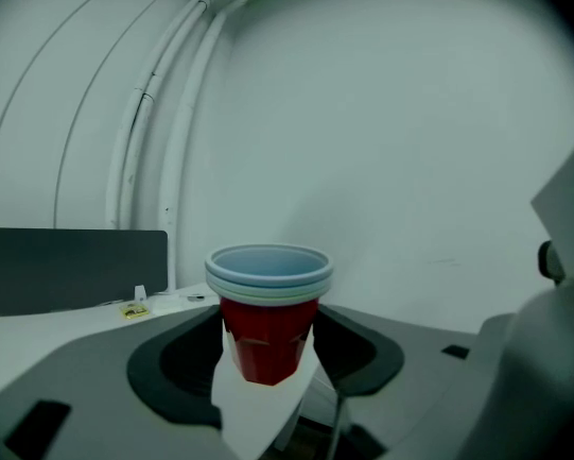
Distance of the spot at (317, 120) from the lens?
about 21.6 in
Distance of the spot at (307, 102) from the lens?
about 22.2 in
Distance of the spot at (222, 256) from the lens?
about 3.6 in
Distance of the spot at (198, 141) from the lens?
about 27.9 in
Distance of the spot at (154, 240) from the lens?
about 18.0 in
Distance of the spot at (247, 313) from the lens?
about 2.5 in
